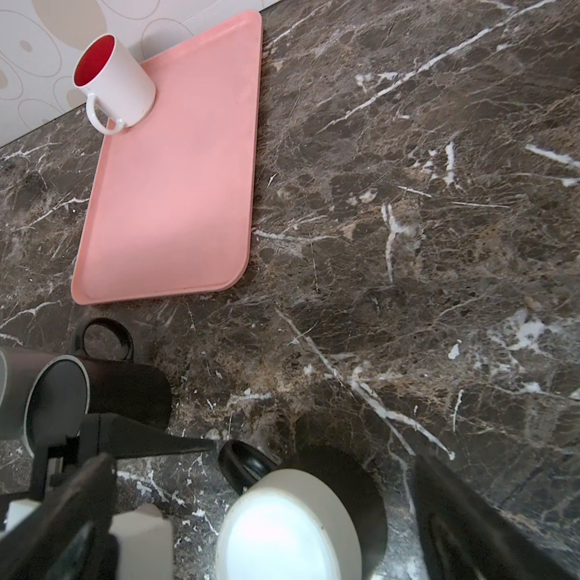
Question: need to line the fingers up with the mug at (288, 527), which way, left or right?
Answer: Right

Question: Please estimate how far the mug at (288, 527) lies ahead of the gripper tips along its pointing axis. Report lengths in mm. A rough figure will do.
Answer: Approx. 32 millimetres

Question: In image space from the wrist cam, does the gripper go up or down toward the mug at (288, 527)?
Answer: Down

